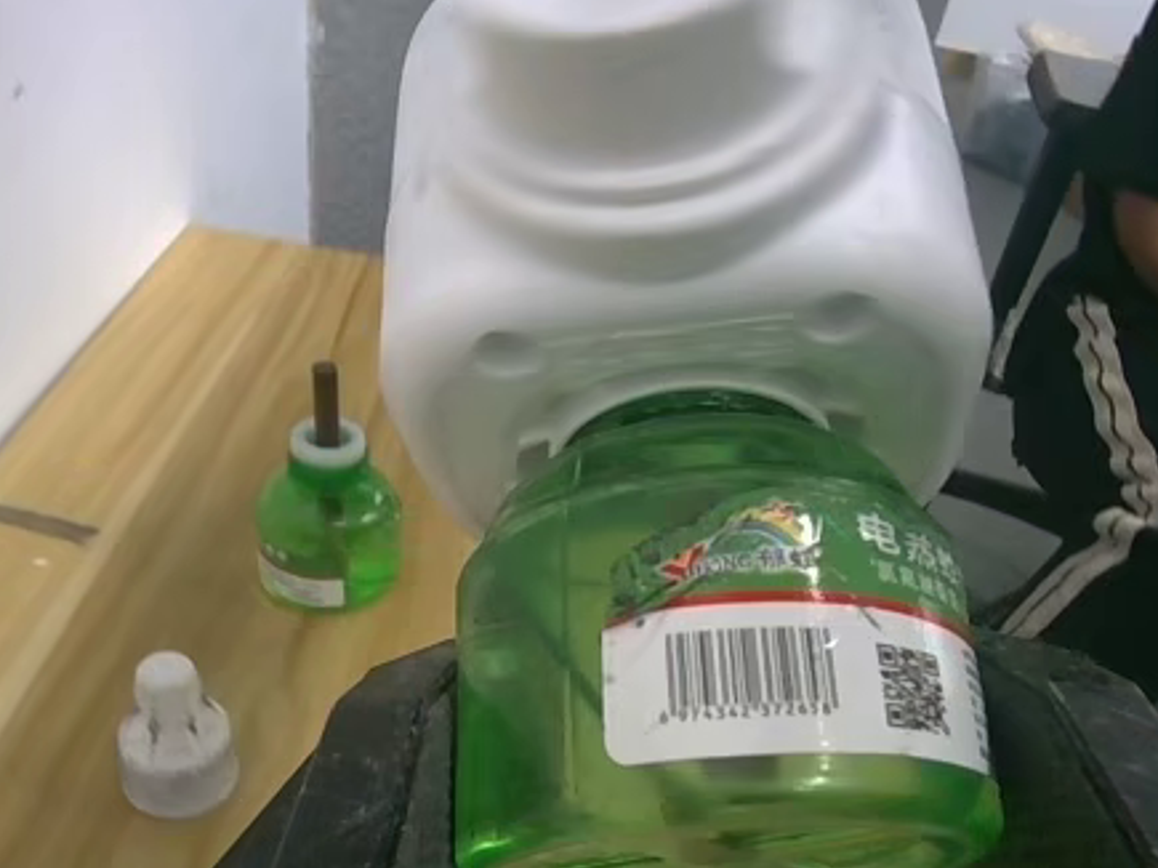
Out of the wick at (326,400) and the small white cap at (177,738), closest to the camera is the small white cap.
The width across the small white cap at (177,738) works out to 25 millimeters.
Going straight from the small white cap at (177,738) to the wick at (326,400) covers 102 millimeters.
